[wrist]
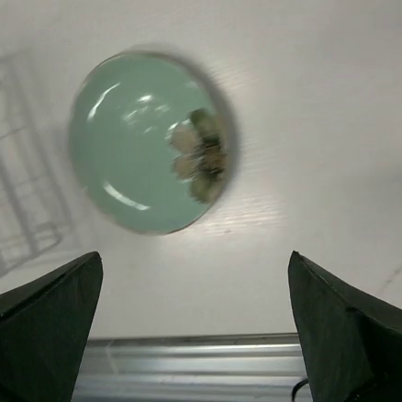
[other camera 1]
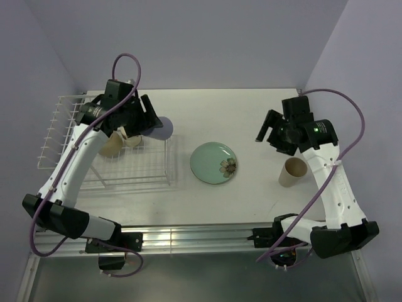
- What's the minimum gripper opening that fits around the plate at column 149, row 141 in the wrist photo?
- 19.9 centimeters
